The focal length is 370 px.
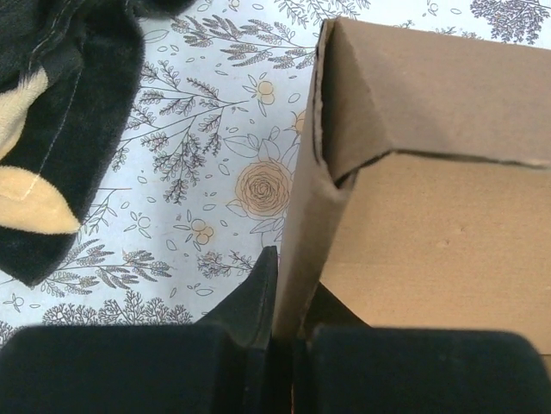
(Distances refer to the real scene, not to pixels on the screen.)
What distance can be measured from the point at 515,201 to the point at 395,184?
2.17 inches

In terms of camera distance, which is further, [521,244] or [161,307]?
[161,307]

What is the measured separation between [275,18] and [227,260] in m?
0.177

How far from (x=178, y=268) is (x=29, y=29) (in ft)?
0.562

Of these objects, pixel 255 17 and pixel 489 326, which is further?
pixel 255 17

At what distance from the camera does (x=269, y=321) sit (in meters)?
0.082

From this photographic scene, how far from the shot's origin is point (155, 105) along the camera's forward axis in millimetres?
263

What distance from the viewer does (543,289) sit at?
0.188m

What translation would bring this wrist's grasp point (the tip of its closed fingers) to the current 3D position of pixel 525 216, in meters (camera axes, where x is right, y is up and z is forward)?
(0.106, 0.016, 0.008)

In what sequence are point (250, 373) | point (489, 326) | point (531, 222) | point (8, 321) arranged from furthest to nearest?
1. point (8, 321)
2. point (489, 326)
3. point (531, 222)
4. point (250, 373)

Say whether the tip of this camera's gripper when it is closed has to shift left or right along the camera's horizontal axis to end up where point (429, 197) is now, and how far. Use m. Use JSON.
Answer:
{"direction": "right", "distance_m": 0.059}

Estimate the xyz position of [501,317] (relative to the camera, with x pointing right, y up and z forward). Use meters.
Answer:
(0.129, -0.063, 0.203)

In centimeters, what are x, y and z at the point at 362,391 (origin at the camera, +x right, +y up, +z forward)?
(0.7, -1.5, 3.0)

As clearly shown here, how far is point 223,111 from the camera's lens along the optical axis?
26.3 centimetres

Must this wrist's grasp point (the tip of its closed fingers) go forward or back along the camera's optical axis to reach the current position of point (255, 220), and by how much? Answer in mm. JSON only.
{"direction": "forward", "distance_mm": 107}

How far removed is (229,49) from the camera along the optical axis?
267 millimetres

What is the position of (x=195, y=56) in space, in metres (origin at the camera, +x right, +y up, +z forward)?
(-0.056, 0.107, 0.266)

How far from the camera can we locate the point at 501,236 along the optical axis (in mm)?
163

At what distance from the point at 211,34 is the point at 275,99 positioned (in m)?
0.066

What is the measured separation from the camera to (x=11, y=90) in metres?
0.226

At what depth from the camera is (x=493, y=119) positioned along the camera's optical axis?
3.35 inches

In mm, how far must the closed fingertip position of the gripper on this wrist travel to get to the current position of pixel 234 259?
110

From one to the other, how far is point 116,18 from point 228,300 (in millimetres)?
238

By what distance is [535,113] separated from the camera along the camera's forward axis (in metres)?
0.091

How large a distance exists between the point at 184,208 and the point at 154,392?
0.762 feet

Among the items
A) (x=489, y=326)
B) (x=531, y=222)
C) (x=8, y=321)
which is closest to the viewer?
(x=531, y=222)

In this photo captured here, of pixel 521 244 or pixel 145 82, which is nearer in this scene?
pixel 521 244
